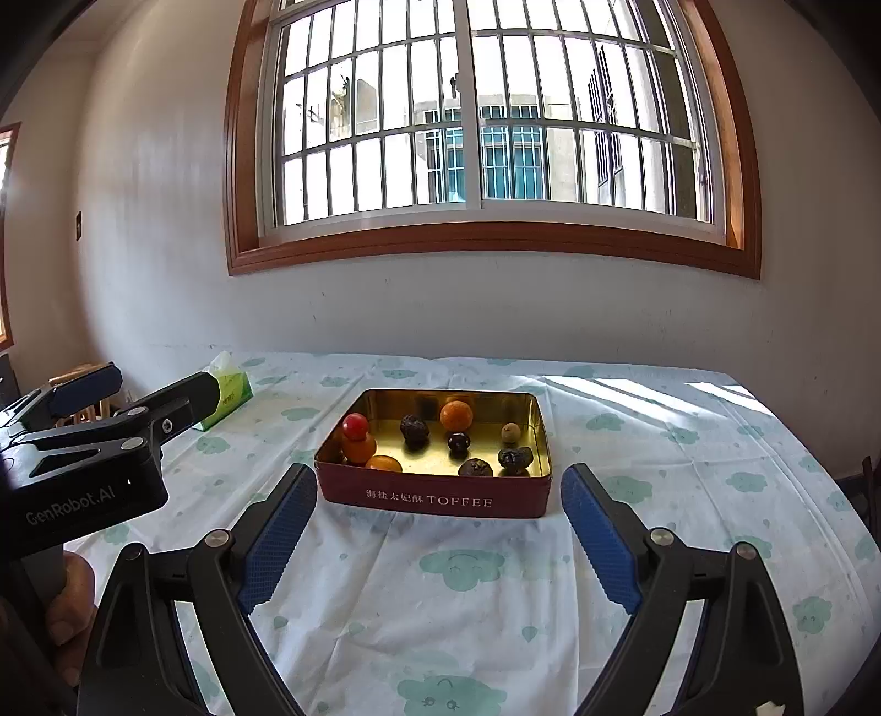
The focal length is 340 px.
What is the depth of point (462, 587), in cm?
23.1
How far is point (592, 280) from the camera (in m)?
0.69
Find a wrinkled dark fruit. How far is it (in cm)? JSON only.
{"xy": [414, 428], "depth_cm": 42.2}
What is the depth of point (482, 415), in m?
0.46
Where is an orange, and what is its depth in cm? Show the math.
Position in the image: (359, 451)
Endpoints: (343, 451), (377, 447)
Size in pixels = √((377 - 343)² + (451 - 447)²) = 34 px
Physical size ≈ 4.1 cm
Distance from the camera = focal length · physical size / size in pixels = 340 · 4.1 / 34 = 41.0 cm
